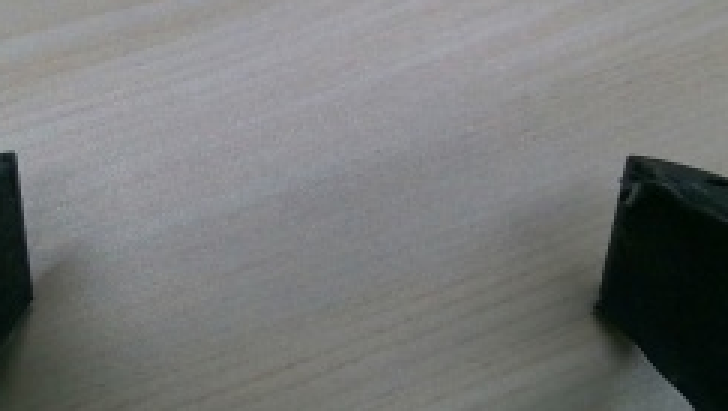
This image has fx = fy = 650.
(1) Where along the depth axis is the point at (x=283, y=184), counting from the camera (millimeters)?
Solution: 107
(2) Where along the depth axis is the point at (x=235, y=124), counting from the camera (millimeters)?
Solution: 110
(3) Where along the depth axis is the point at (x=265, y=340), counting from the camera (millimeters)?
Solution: 97
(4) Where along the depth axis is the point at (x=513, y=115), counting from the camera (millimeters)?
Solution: 118
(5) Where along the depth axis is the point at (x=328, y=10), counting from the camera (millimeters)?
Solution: 122
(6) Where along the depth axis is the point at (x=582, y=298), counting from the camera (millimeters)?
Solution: 107
